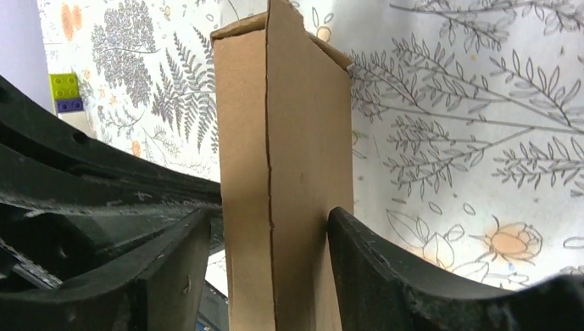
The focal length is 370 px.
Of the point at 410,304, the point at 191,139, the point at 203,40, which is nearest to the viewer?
the point at 410,304

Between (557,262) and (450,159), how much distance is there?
5.8cm

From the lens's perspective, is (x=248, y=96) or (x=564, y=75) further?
(x=564, y=75)

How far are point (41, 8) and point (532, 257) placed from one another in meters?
0.644

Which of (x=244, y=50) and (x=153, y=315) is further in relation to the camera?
(x=244, y=50)

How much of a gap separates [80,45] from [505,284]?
1.635 feet

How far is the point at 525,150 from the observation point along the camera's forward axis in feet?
0.502

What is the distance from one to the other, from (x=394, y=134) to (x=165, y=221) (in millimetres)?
119

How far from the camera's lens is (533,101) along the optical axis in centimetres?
14.8

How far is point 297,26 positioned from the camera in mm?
124

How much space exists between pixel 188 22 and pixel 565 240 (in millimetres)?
272

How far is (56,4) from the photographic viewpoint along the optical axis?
470 mm

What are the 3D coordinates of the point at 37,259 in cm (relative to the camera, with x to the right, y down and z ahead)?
(-9.3, 3.4, 12.7)

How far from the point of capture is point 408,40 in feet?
0.574

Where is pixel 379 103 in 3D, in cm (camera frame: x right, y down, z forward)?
(4.4, -3.2, 19.1)

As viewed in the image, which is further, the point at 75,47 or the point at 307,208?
the point at 75,47

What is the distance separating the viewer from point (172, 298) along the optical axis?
0.291 feet

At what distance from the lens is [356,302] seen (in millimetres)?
99

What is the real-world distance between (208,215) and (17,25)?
0.652m

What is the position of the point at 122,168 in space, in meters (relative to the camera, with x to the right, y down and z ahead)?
(-0.068, 0.001, 0.143)

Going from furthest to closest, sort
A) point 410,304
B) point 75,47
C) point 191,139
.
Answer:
1. point 75,47
2. point 191,139
3. point 410,304

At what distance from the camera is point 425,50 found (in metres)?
0.170

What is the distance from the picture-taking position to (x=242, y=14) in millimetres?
243
